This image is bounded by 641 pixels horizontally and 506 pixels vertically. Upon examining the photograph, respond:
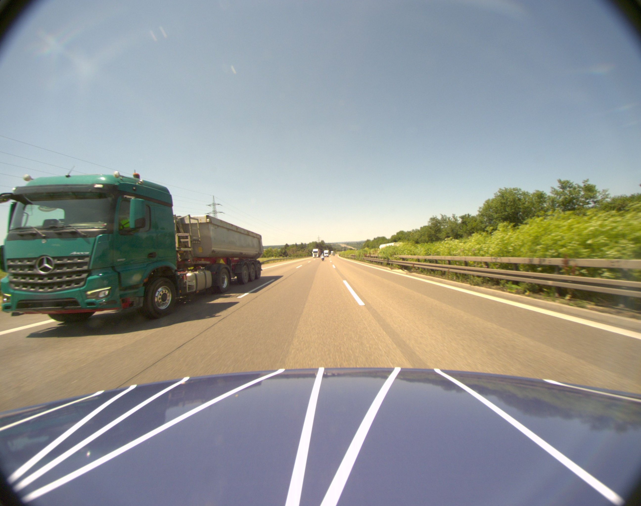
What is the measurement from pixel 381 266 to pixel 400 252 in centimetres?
399

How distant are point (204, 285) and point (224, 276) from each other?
1.55 m

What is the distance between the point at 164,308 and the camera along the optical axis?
5910mm

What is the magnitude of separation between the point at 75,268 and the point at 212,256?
4582 millimetres

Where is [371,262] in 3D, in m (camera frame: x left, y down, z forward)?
(-6.67, 0.96, 30.23)

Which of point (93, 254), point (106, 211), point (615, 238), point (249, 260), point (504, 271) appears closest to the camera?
point (93, 254)

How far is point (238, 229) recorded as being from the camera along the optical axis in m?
11.7

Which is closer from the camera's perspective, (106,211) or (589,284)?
(589,284)

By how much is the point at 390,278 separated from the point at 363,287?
3863 mm

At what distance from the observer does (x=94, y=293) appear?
15.1ft

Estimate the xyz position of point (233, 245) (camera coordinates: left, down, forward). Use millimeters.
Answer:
(4322, -492, 10955)

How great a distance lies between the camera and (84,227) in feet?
19.5

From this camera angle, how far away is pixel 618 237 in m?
4.87

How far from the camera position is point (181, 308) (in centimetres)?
750

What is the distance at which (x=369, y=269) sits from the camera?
2099 centimetres

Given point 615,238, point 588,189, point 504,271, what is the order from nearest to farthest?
point 615,238 → point 504,271 → point 588,189

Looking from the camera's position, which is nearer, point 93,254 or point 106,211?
point 93,254

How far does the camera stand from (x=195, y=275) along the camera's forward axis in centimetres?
807

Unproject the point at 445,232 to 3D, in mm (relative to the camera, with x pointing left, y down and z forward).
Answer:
(-33815, -6330, 61446)

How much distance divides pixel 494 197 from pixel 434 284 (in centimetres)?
3945

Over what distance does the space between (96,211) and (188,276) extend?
3184mm

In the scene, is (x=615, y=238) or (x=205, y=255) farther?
(x=205, y=255)

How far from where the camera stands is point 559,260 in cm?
627
